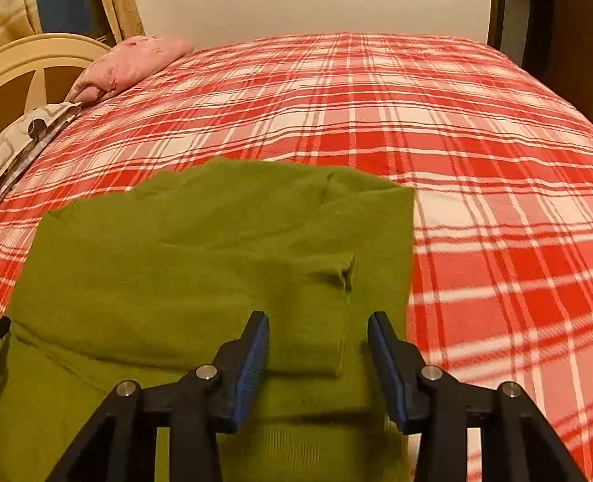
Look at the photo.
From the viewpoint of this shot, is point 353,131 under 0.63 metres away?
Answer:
yes
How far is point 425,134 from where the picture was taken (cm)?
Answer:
Roughly 27.6 centimetres from the viewpoint.
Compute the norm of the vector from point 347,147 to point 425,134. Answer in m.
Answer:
approx 0.097 metres
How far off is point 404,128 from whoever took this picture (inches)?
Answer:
About 11.2 inches.
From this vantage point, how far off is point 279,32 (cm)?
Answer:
Somewhere near 149.2 centimetres.
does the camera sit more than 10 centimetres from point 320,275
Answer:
yes
